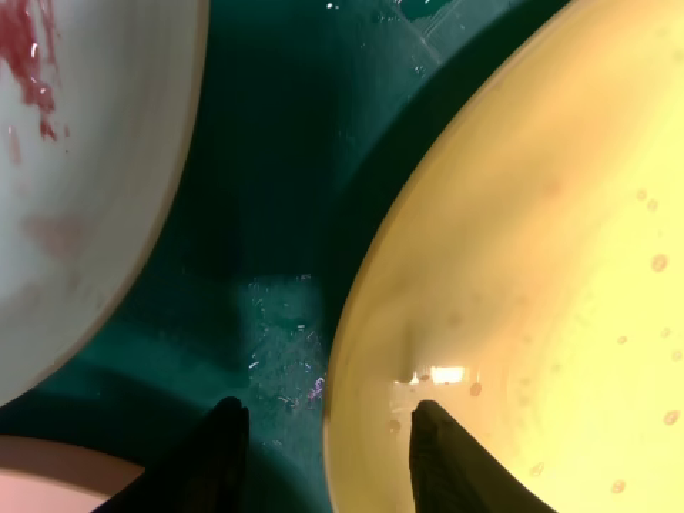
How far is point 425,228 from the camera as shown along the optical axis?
91 mm

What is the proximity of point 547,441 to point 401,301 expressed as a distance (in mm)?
53

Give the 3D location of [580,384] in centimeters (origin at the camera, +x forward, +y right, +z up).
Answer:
(10.7, 5.5, -2.9)

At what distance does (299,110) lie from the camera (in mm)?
86

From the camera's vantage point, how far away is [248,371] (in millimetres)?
107

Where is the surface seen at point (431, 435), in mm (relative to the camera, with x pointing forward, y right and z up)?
(81, 15, -31)

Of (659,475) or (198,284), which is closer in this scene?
(198,284)

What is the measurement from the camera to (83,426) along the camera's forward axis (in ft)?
0.364

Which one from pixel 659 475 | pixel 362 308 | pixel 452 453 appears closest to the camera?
pixel 452 453

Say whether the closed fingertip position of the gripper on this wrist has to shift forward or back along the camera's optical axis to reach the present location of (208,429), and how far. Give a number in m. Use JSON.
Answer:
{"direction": "back", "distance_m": 0.018}

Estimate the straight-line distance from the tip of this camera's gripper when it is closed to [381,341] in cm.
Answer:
2.0

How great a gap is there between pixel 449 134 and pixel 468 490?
0.059 m

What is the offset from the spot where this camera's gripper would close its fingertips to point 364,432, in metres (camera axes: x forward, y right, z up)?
(0.011, 0.008, -0.006)

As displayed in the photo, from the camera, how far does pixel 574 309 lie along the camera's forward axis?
100 millimetres

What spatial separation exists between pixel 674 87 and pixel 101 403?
5.41 inches

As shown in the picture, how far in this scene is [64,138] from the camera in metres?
0.081

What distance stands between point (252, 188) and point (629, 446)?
110 mm

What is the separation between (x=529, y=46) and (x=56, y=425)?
132 millimetres

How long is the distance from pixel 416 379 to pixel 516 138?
0.054m

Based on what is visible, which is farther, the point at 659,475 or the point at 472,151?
the point at 659,475

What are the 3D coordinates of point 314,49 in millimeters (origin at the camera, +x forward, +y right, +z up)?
(83, -5, 37)

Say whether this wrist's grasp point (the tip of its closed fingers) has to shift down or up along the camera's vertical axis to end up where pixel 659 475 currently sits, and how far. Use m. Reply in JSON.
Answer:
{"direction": "down", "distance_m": 0.022}

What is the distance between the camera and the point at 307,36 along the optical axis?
82mm

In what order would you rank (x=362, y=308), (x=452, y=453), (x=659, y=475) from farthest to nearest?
(x=659, y=475)
(x=362, y=308)
(x=452, y=453)

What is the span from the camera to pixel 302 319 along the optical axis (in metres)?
0.103

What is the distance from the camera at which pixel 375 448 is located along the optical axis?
0.108 m
